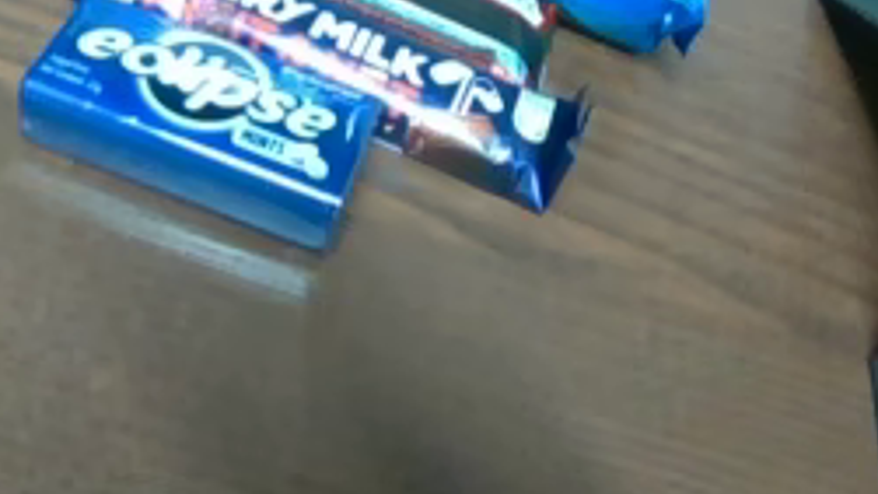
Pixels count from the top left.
What does the blue wrapper at (155, 99) measure across?
=> 4.1 centimeters
Give me a length estimate for the blue wrapper at (155, 99).
=> 7.7 centimeters
